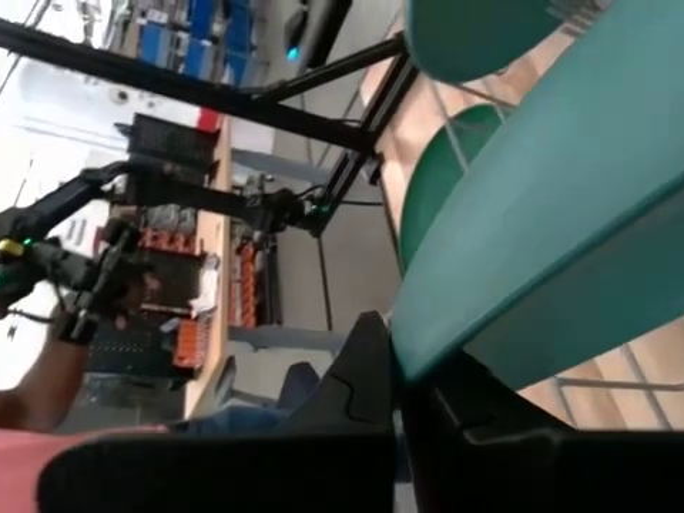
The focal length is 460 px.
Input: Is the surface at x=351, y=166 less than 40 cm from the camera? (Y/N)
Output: N.
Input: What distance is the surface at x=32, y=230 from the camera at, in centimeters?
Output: The depth of the surface at x=32, y=230 is 73 cm.
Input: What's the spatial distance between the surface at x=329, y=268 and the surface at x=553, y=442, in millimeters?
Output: From the surface at x=329, y=268 to the surface at x=553, y=442 it is 3211 mm.
